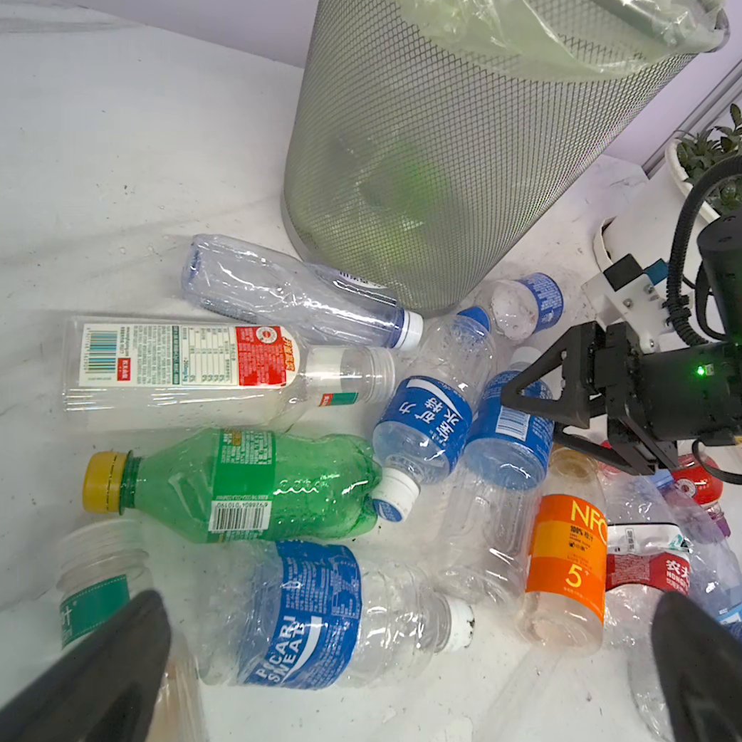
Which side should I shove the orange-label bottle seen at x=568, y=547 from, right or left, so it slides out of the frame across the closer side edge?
left
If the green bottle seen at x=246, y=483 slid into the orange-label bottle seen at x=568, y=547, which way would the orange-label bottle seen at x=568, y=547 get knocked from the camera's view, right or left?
right
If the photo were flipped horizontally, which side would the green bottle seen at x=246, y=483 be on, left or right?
right
